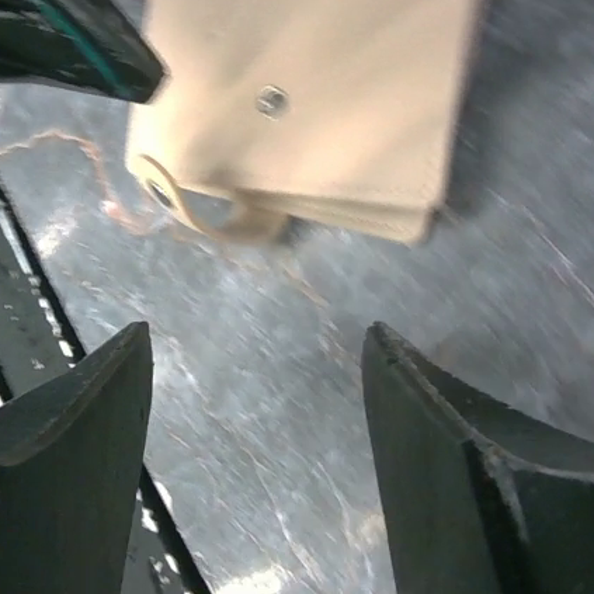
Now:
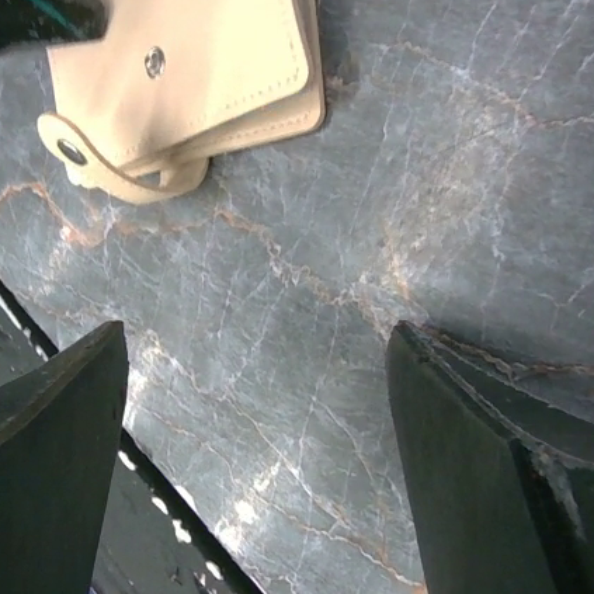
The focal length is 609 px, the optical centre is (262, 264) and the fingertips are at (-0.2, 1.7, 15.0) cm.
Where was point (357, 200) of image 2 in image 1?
[425, 322]
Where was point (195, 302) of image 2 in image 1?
[231, 335]
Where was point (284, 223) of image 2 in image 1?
[346, 309]
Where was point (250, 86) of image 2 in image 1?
[367, 178]
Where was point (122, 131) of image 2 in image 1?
[202, 149]
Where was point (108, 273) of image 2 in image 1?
[145, 267]
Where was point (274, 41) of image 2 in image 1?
[414, 150]
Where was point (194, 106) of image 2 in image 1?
[296, 166]
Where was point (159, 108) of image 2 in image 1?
[254, 148]
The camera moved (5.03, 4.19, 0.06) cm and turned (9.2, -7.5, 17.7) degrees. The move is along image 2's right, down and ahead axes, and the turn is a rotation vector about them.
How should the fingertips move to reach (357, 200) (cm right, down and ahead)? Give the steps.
In image 1: (425, 322)
Lens distortion: small
Without the rotation = (425, 322) rotated by (-9.2, 7.5, -17.7) degrees = (544, 357)
Shift in x = 544 - 357 = 187 px
Pixels from centre = 544 - 262 = 282 px
Depth = (focal length * move right - pixels from centre * move ahead) / shift = (609 * 5.03 - 282 * 0.06) / 187 = (3063.27 - 16.92) / 187 = 3046.35 / 187 = 16.3 cm
Right of the camera = (x - centre x) * depth / focal length = (357 - 262) * 16.3 / 609 = 2.5 cm
Down from the camera = (y - centre y) * depth / focal length = (200 - 264) * 16.3 / 609 = -1.7 cm
Offset = (right, down, depth) - fingertips = (2.5, -1.7, 16.3) - (-0.2, 1.7, 15.0) = (2.7, -3.4, 1.3) cm
Between the fingers? no
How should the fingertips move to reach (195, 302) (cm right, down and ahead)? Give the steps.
In image 1: (231, 335)
Lens distortion: small
Without the rotation = (231, 335) rotated by (-9.2, 7.5, -17.7) degrees = (349, 430)
Shift in x = 349 - 195 = 154 px
Pixels from centre = 349 - 262 = 87 px
Depth = (focal length * move right - pixels from centre * move ahead) / shift = (609 * 5.03 - 87 * 0.06) / 154 = (3063.27 - 5.22) / 154 = 3058.05 / 154 = 19.9 cm
Right of the camera = (x - centre x) * depth / focal length = (195 - 262) * 19.9 / 609 = -2.2 cm
Down from the camera = (y - centre y) * depth / focal length = (302 - 264) * 19.9 / 609 = 1.2 cm
Offset = (right, down, depth) - fingertips = (-2.2, 1.2, 19.9) - (-0.2, 1.7, 15.0) = (-2.0, -0.5, 4.9) cm
Between the fingers? no
